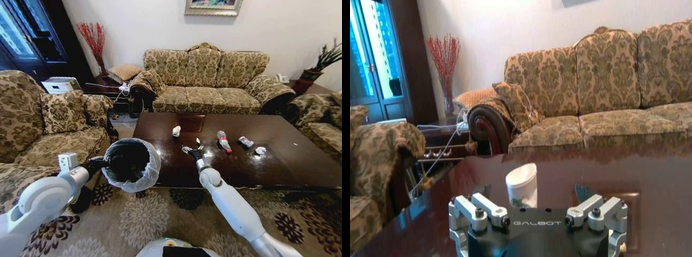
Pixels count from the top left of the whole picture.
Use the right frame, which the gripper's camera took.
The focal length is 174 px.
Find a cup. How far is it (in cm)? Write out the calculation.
Position in the image: (523, 185)
Endpoints: (506, 186), (537, 185)
Apparent size = √((537 - 506)² + (186 - 185)²) = 31 px
Physical size ≈ 6.7 cm
Depth = focal length × physical size / apparent size = 174 × 6.7 / 31 = 37.6 cm
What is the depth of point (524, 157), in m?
0.753
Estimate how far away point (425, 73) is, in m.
2.270
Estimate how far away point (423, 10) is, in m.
2.220
